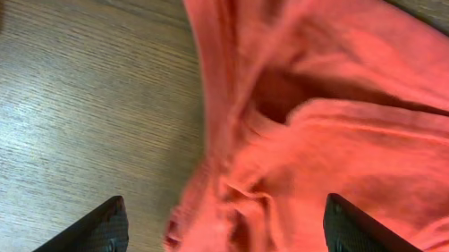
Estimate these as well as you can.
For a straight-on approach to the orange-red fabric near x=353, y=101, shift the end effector 73 millimetres to the right and 2 millimetres up.
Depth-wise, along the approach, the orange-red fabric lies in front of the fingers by 81 millimetres.
